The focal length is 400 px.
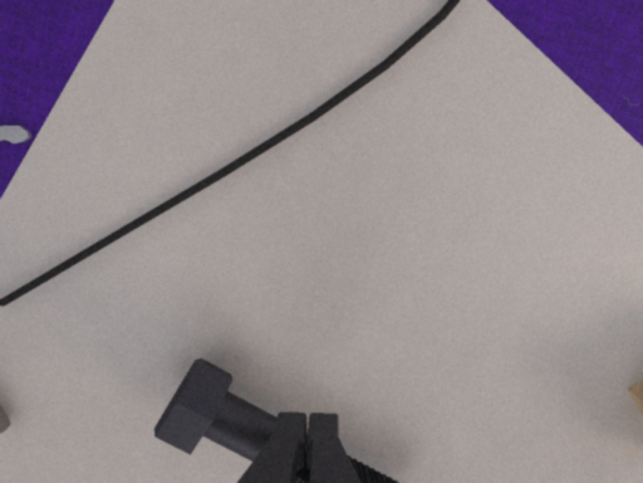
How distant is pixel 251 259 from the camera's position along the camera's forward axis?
0.550 feet

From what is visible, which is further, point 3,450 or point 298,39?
point 3,450

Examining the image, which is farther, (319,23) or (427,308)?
(427,308)

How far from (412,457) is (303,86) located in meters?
0.173

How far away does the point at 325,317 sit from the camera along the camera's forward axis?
174 mm

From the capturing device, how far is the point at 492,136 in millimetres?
154

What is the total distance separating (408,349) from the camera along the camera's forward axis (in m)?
0.177

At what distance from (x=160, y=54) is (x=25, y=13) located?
0.162 feet

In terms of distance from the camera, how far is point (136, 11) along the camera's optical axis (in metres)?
0.145

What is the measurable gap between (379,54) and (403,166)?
1.65 inches

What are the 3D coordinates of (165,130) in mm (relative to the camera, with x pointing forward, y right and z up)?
(155, -60, 43)

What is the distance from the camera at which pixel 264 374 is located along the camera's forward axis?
0.594 feet

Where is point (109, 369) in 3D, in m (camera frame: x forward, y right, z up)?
(0.181, -0.095, -0.057)

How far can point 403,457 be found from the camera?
0.629 ft

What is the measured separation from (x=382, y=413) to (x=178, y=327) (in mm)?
100

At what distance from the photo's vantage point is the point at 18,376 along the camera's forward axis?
18.2 centimetres

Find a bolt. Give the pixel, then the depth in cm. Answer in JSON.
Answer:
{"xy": [227, 420], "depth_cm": 16.0}
